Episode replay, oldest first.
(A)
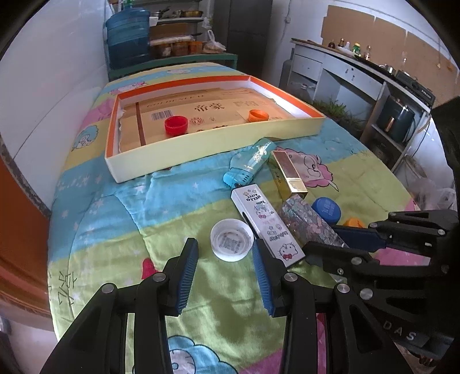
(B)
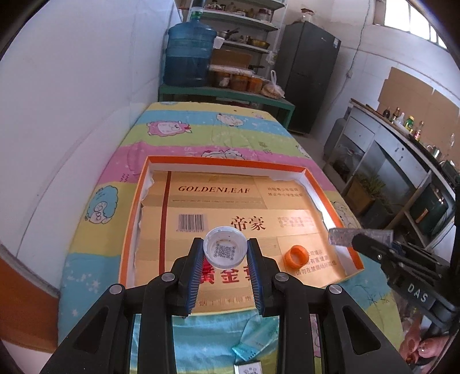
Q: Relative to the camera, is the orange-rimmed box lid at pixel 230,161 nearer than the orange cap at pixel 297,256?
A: no
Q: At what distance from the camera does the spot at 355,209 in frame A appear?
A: 16.0 centimetres
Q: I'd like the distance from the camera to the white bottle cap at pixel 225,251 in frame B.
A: 12.1 centimetres
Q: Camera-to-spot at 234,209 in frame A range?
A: 15.0 centimetres
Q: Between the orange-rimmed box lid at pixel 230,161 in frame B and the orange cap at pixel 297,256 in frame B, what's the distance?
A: 18.7 centimetres
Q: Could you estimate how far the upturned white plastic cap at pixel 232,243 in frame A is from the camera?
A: 12.5 centimetres
